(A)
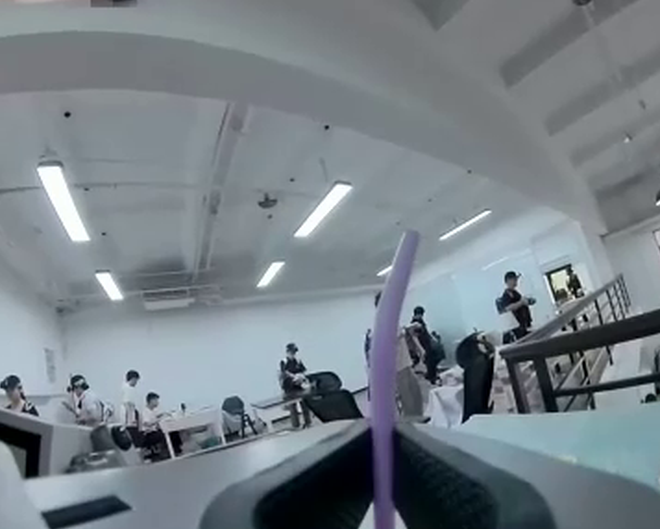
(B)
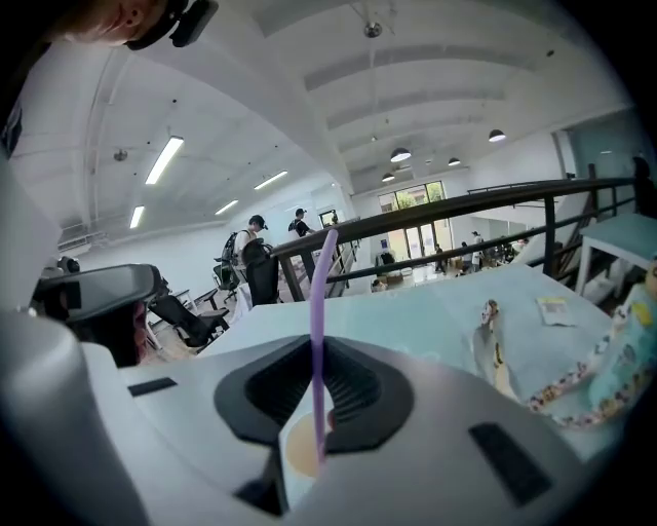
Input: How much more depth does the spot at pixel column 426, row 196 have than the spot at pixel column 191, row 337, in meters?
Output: 4.00
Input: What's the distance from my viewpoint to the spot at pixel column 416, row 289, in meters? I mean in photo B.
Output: 0.49
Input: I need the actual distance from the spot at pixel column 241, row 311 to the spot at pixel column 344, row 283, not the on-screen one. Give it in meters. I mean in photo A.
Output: 2.42
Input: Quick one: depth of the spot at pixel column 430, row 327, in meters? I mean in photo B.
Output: 0.31
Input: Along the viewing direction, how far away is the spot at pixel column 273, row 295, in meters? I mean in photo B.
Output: 1.25
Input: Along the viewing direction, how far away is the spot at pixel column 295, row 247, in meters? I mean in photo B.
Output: 0.76
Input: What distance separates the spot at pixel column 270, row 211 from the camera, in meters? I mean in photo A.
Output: 4.58
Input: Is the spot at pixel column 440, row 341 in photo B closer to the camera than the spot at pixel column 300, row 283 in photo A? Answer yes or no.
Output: yes
